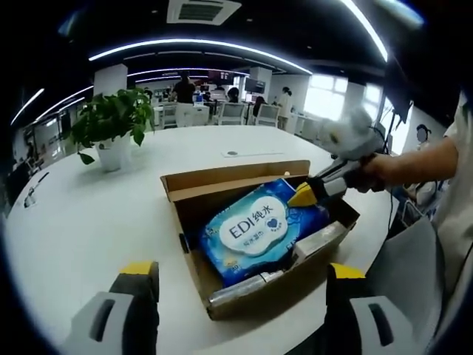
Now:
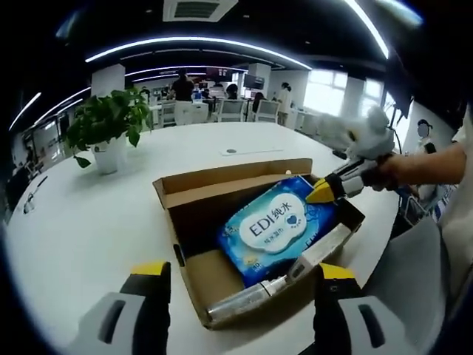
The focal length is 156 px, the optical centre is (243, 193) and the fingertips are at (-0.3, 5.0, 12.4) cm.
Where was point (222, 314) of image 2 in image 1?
[222, 301]
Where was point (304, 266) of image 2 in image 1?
[298, 255]
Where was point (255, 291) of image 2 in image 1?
[255, 281]
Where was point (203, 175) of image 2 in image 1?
[204, 174]
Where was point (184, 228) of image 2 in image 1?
[186, 220]
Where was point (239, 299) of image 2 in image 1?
[238, 289]
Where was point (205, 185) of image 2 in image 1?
[207, 184]
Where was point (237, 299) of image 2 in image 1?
[236, 288]
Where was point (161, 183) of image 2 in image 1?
[165, 179]
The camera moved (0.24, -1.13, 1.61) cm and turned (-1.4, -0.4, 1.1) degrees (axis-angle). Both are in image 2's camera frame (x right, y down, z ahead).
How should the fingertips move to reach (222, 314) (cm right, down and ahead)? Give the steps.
Same point in image 1: (222, 301)
Lens distortion: too large to triangulate
Depth by eye ≈ 14.0 cm
Right of the camera ≈ -2.5 cm
Down from the camera ≈ 14.2 cm
From the fingertips = (right, down, depth) - fingertips = (-2.5, 14.2, 14.0) - (-0.3, 5.0, 12.4) = (-2.2, 9.2, 1.6) cm
Between the fingers? no
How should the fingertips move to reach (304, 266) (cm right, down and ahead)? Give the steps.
Same point in image 1: (298, 255)
Lens distortion: too large to triangulate
Depth by eye ≈ 17.5 cm
Right of the camera ≈ 7.9 cm
Down from the camera ≈ 9.5 cm
From the fingertips = (right, down, depth) - fingertips = (7.9, 9.5, 17.5) - (-0.3, 5.0, 12.4) = (8.2, 4.5, 5.1) cm
Between the fingers? no
